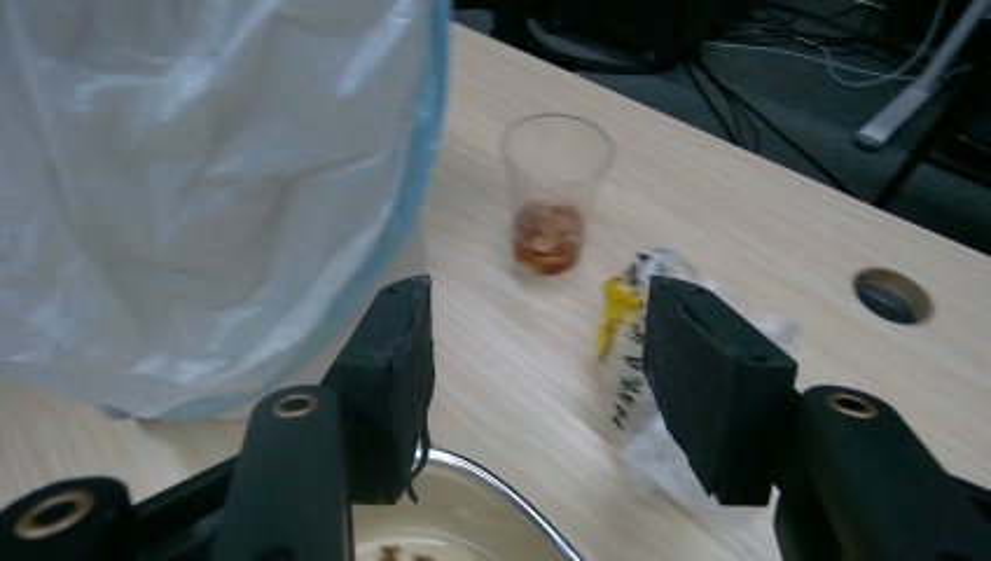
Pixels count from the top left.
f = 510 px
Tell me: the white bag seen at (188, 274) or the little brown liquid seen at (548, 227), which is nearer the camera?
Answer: That would be the white bag.
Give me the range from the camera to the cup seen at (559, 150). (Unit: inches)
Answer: The cup seen at (559, 150) sits about 13.3 inches away.
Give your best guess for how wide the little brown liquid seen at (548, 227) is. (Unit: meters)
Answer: The little brown liquid seen at (548, 227): about 0.045 meters.
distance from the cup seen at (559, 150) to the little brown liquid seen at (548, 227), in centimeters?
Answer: They're about 5.4 centimeters apart.
